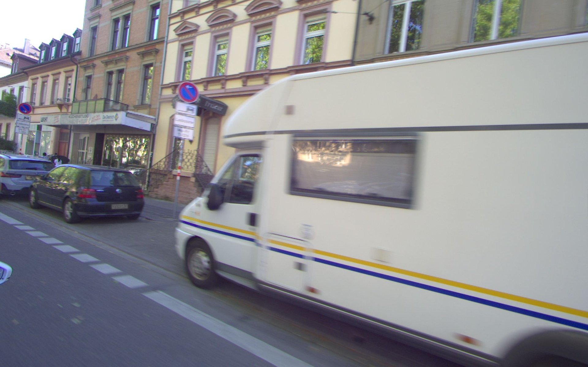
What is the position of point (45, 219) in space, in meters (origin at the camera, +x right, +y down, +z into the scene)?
(-6.38, 0.69, 7.70)

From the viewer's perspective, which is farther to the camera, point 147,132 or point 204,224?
point 147,132

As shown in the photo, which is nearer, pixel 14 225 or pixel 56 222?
pixel 14 225

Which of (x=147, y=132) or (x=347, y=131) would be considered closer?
(x=347, y=131)

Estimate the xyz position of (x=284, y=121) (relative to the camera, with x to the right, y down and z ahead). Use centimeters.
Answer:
(-12, -75, 333)

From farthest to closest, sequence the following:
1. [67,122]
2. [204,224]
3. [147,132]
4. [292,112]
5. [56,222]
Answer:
[67,122]
[147,132]
[56,222]
[204,224]
[292,112]

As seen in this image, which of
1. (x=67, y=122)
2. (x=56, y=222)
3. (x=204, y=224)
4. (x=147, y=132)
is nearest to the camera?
(x=204, y=224)

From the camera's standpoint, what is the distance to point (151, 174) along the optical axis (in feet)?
52.5

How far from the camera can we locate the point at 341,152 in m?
2.97

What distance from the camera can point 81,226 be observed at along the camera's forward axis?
7.18 m

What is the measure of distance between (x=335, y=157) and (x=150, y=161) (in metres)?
15.2

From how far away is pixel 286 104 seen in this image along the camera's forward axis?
10.8 ft

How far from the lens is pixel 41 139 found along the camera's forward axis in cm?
2488

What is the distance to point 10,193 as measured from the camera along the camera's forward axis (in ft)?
30.5

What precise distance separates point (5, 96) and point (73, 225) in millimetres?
31803

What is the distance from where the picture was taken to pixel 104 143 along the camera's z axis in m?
18.9

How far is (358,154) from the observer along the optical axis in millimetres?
2875

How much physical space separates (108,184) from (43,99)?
25600mm

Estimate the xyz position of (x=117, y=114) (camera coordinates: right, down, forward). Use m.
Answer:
(-8.66, -3.61, 14.70)

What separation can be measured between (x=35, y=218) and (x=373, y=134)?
8.99 meters

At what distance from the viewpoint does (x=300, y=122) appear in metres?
3.20

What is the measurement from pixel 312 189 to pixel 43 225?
711 centimetres

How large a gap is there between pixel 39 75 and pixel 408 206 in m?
34.0
